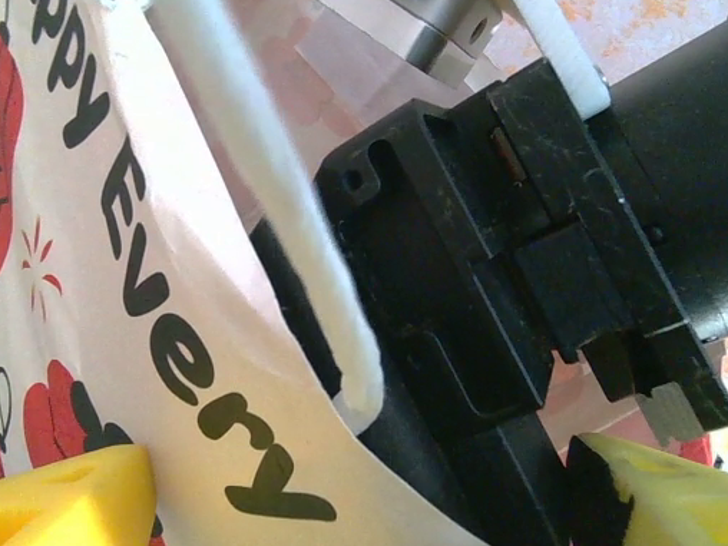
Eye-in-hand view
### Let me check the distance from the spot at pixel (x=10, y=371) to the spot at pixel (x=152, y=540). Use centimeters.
Close to 7.4 centimeters.

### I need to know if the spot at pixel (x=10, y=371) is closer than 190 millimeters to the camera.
yes

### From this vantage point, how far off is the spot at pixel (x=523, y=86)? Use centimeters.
Maybe 8.1 centimeters.

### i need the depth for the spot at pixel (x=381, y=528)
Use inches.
That's 3.0 inches.

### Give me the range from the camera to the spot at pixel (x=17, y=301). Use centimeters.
Somewhere near 13.4 centimeters.

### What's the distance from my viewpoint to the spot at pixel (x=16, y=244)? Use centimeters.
Depth: 13.1 centimeters.

